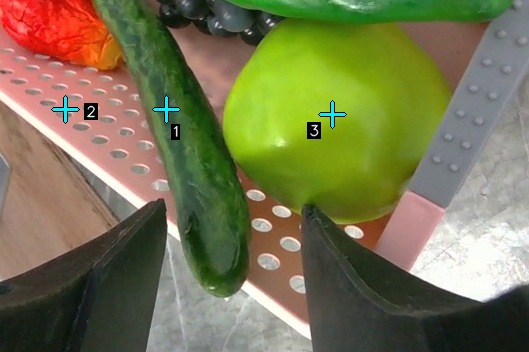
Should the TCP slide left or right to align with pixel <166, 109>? left
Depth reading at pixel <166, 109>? 0.173 meters
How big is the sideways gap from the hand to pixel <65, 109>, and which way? left: 0.090 meters
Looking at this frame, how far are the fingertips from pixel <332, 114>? 0.048 meters
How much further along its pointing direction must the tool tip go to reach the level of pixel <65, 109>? 0.084 meters
